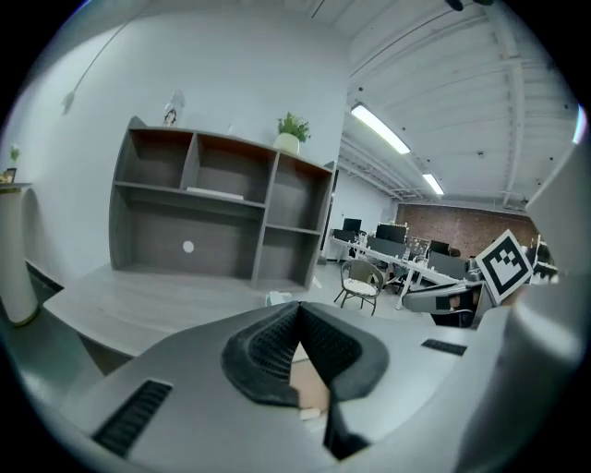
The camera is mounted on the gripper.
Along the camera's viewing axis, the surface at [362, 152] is 2.51 m out.
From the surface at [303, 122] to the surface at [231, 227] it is 0.52 m.
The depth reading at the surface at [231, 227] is 0.57 m.
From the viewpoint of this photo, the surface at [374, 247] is 2.39 m away.
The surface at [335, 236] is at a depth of 3.54 m.
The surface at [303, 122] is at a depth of 0.46 m.
